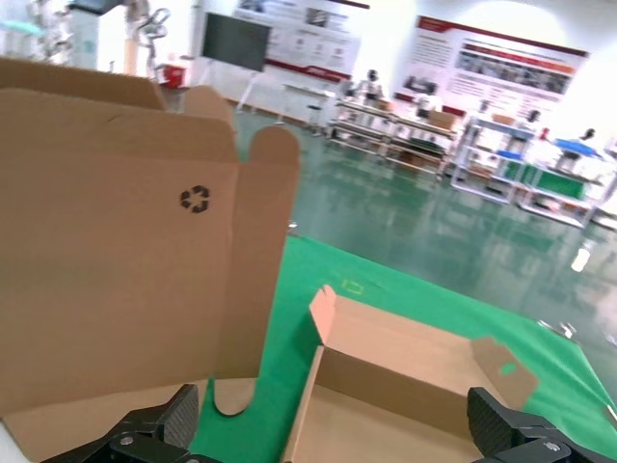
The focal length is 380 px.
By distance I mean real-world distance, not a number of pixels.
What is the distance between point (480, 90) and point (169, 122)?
6131 millimetres

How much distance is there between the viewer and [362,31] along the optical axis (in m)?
5.630

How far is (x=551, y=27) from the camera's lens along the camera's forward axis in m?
5.024

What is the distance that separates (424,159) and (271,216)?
5.625 m

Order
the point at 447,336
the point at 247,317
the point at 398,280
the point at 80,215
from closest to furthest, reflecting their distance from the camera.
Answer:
1. the point at 80,215
2. the point at 247,317
3. the point at 447,336
4. the point at 398,280

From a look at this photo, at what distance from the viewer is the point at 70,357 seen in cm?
30.2

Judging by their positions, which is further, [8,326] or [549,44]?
[549,44]

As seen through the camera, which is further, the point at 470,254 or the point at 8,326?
the point at 470,254

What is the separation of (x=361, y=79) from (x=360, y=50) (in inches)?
16.42

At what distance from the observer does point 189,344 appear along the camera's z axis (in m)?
0.350

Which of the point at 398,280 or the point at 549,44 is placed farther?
the point at 549,44

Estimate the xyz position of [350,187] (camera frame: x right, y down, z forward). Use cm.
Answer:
(45.8, -53.3, 436.0)

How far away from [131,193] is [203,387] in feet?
0.721

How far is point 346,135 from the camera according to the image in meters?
5.846

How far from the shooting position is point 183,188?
0.272 meters

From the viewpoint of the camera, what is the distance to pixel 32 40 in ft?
14.526

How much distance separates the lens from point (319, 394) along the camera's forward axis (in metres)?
0.430

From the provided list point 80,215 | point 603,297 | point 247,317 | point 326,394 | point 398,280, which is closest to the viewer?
point 80,215

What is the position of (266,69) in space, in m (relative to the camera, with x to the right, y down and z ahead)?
(-0.709, -2.642, 6.062)

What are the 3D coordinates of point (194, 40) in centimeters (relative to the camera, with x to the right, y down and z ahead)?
(-181.8, -301.6, 585.7)

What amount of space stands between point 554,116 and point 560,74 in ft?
1.791

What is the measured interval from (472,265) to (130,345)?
11.227 feet

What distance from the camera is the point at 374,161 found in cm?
548.9
